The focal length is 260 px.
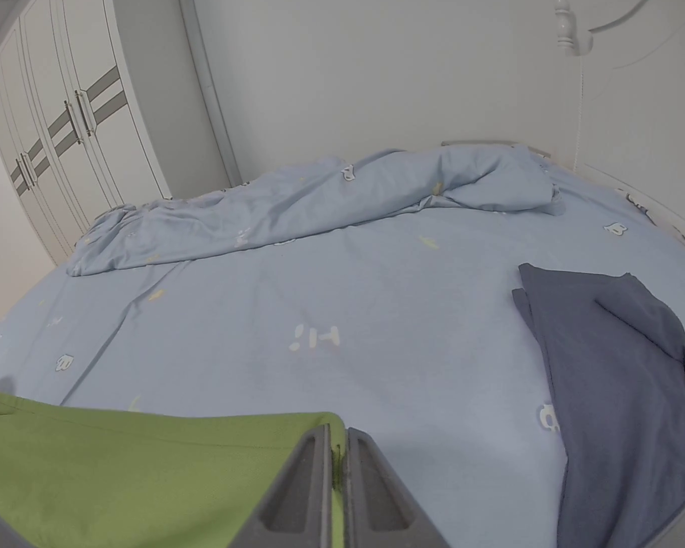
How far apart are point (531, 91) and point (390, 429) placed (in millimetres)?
1427

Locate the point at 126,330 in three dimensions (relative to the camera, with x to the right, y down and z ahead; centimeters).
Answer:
(-30.9, 7.5, 29.5)

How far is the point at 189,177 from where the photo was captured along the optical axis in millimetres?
1105

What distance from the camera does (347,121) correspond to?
48.27 inches

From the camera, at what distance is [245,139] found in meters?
1.32

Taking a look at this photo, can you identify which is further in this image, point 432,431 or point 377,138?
point 377,138

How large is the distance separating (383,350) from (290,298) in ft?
0.44

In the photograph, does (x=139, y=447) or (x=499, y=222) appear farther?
(x=499, y=222)

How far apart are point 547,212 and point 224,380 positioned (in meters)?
0.57

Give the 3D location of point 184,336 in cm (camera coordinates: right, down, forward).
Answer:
(-18.6, 7.1, 26.9)

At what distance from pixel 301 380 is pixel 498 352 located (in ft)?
0.56

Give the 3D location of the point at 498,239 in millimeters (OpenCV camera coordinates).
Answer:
(230, -55, 354)

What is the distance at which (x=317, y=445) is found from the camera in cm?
7.1

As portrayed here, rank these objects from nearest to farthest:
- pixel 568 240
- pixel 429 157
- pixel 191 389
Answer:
pixel 191 389 → pixel 568 240 → pixel 429 157

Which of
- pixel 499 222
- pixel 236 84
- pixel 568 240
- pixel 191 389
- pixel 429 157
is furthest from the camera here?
pixel 236 84

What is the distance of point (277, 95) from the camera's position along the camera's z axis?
118.1 centimetres

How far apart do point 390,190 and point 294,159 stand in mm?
1065

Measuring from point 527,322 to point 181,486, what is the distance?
31.5 cm

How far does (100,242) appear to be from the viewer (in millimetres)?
617

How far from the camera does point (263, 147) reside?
4.395 ft

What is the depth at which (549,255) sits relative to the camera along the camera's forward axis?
30.2cm

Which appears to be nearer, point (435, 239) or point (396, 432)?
point (396, 432)

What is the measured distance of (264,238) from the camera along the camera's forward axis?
44.1 centimetres
